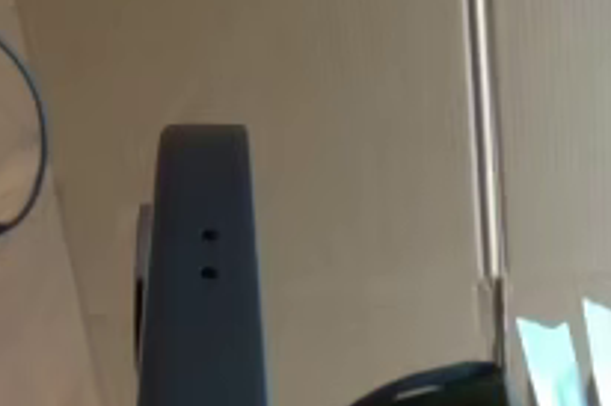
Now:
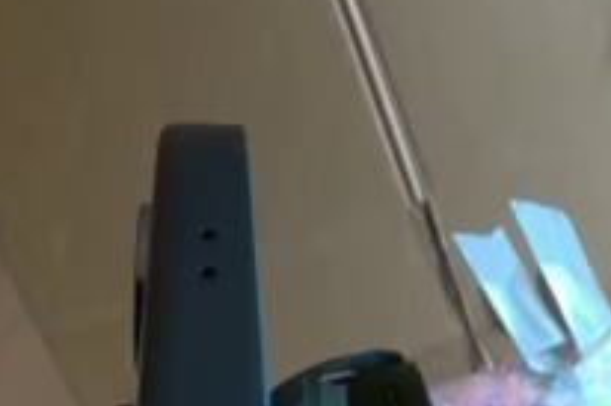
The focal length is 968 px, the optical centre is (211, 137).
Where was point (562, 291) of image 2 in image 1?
[609, 403]
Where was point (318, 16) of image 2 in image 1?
[447, 67]
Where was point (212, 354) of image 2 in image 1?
on the gripper
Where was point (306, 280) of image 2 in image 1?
[359, 324]
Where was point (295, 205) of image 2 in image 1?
[369, 248]
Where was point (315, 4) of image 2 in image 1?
[448, 54]
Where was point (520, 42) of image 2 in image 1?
out of view
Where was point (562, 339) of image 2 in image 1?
out of view
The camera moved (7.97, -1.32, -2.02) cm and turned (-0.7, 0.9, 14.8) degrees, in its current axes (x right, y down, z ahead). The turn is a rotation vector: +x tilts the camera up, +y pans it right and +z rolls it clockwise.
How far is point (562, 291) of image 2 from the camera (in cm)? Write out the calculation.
In image 1: (609, 403)
Lens distortion: small
Corrected for the turn = (609, 403) rotated by (0.7, -0.9, -14.8) degrees = (643, 281)
Parallax in x = 643 - 562 = 81 px
Pixels from centre = 643 - 211 = 432 px
Depth = (focal length × move right - pixels from centre × move ahead) / parallax = (968 × 7.97 - 432 × (-2.02)) / 81 = (7714.96 - (-872.64)) / 81 = 8587.6 / 81 = 106.0 cm
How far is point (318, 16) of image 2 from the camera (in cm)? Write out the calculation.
In image 1: (447, 67)
Lens distortion: small
Corrected for the turn = (447, 67) rotated by (0.7, -0.9, -14.8) degrees = (404, 0)
Parallax in x = 404 - 318 = 86 px
Pixels from centre = 404 - 211 = 193 px
Depth = (focal length × move right - pixels from centre × move ahead) / parallax = (968 × 7.97 - 193 × (-2.02)) / 86 = (7714.96 - (-389.86)) / 86 = 8104.82 / 86 = 94.2 cm
